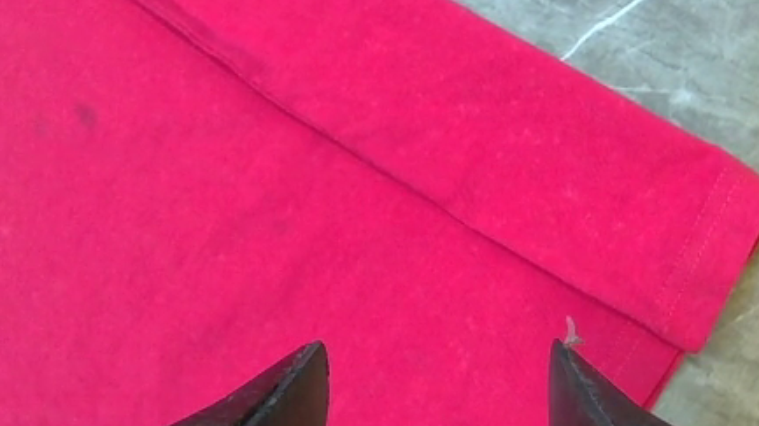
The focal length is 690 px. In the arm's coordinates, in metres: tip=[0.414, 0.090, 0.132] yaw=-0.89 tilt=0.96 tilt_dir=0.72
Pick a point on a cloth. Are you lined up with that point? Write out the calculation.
Cloth: at (193, 141)
Going straight down, the gripper lands at: (467, 349)
Offset right in the picture ≈ -0.111 m
Offset up in the picture ≈ 0.082 m
Picture right, in the arm's axes = (cos(yaw), sin(yaw)) = (cos(-0.89), sin(-0.89)) = (0.629, -0.777)
Picture up, in the arm's axes = (-sin(yaw), cos(yaw)) = (0.777, 0.629)
Move = offset right × picture right + offset up × picture up = -0.111 × (0.629, -0.777) + 0.082 × (0.777, 0.629) = (-0.006, 0.138) m
New position = tip + move = (0.414, 0.090) + (-0.006, 0.138) = (0.408, 0.228) m
Length of the move = √((-0.006)² + 0.138²) = 0.138 m
Lined up (within 0.02 m)? 0.138 ≥ 0.02, so no
